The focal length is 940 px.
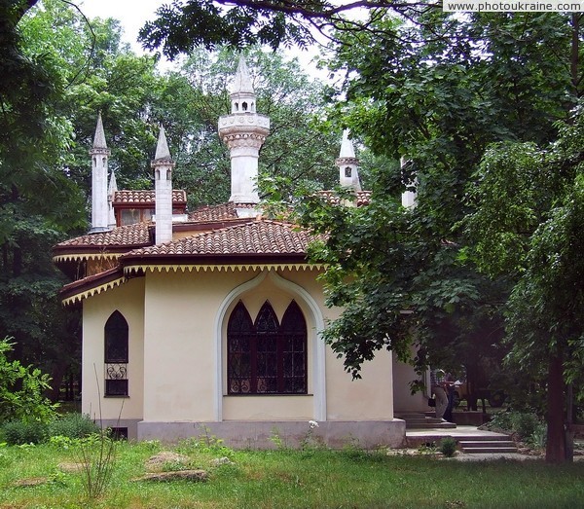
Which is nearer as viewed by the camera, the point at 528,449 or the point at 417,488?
the point at 417,488

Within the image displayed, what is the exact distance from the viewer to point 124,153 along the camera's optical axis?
37344 mm

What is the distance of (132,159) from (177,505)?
28.1 meters

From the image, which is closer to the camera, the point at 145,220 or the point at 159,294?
the point at 159,294

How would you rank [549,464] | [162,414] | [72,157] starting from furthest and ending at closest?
[72,157] → [162,414] → [549,464]

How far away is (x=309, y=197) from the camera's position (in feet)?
53.2

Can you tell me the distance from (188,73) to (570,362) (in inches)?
1385

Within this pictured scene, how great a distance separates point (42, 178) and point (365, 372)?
1190 centimetres

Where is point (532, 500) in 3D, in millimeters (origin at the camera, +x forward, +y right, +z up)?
(11680, 3003, -3070)

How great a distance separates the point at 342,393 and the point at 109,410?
18.2 ft

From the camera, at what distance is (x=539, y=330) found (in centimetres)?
1364

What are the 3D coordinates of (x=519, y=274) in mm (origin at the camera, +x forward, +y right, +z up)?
(13852, 3360, -302)

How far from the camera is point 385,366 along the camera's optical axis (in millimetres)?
20359

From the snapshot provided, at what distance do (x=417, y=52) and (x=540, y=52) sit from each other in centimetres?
199

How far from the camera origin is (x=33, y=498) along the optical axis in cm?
1212

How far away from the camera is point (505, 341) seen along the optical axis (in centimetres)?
1484

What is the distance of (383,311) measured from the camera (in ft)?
51.6

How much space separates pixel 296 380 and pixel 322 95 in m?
7.09

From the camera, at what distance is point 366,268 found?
16250 mm

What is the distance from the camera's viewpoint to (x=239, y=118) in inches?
1078

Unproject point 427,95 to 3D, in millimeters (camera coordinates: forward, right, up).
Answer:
(13984, 2026, 2368)

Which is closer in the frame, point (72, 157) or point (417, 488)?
point (417, 488)

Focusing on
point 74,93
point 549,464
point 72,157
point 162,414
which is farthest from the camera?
point 74,93
